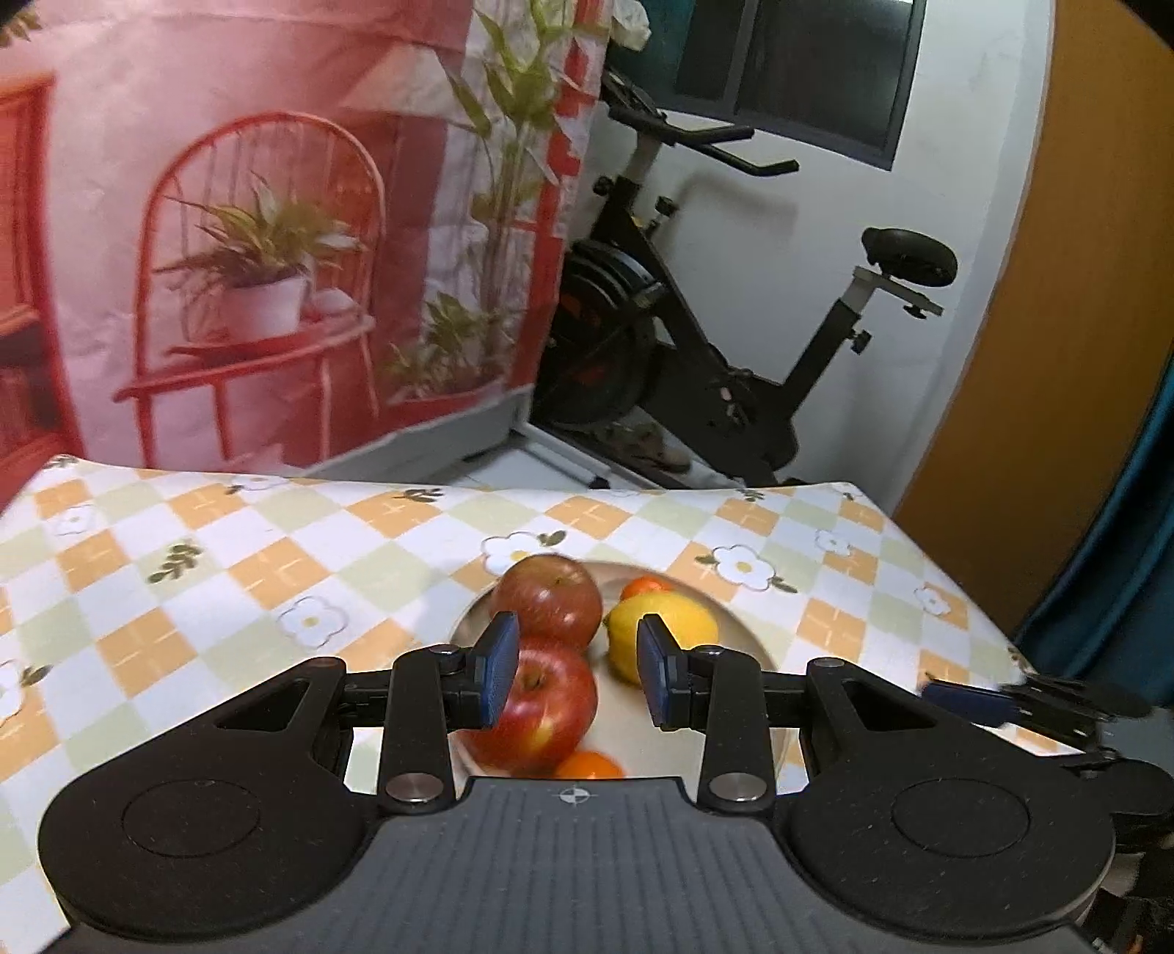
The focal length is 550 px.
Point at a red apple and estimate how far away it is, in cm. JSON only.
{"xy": [547, 709], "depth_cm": 22.2}
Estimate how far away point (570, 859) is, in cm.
4.8
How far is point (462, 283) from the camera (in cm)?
98.4
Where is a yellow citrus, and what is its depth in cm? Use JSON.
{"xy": [691, 621], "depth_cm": 28.7}
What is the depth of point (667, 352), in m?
1.243
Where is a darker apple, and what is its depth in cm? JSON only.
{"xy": [551, 599], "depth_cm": 28.2}
